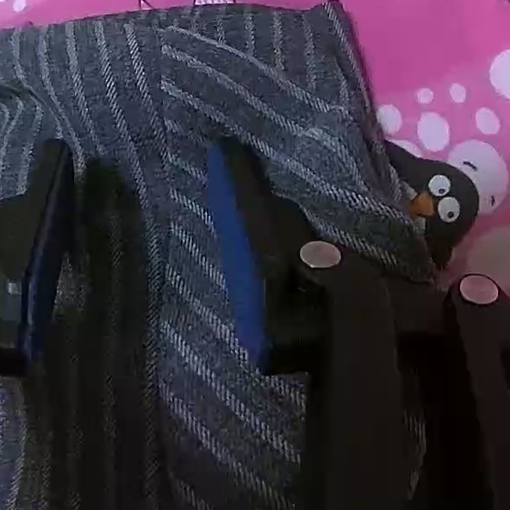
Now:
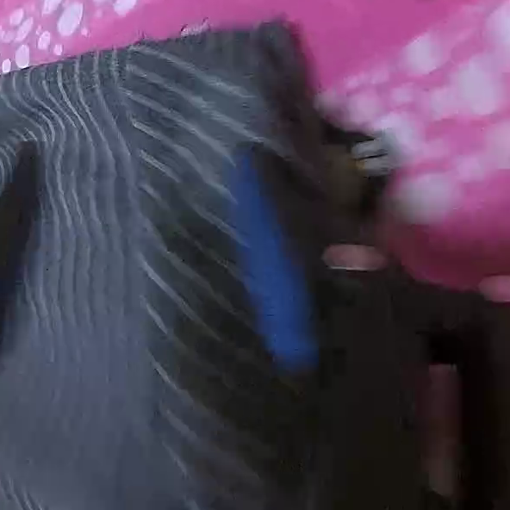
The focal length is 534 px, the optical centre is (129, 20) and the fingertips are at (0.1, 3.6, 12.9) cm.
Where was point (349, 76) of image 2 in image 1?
[415, 90]
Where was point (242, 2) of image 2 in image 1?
out of view
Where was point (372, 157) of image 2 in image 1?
[444, 196]
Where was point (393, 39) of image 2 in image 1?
[472, 50]
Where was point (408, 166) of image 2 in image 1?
[489, 213]
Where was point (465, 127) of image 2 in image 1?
out of view
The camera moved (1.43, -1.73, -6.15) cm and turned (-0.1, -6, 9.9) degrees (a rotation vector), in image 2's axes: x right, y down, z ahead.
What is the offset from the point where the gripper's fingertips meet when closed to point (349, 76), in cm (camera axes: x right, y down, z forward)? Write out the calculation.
In image 1: (415, 90)
Lens distortion: too large to triangulate
Depth ≈ 18.3 cm
Right of the camera ≈ 8.0 cm
Down from the camera ≈ 2.0 cm
Offset = (right, down, depth) − fingertips = (8.0, 2.0, 18.3) − (0.1, 3.6, 12.9) = (7.9, -1.6, 5.4) cm
Between the fingers? no
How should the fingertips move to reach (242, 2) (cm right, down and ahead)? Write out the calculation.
In image 1: out of view, so can't triangulate
Depth ≈ 22.3 cm
Right of the camera = (x − centre x) × depth / focal length = (242 − 129) × 22.3 / 534 = 4.7 cm
Down from the camera = (y − centre y) × depth / focal length = (2 − 20) × 22.3 / 534 = -0.8 cm
Offset = (right, down, depth) − fingertips = (4.7, -0.8, 22.3) − (0.1, 3.6, 12.9) = (4.6, -4.4, 9.4) cm
Between the fingers? no
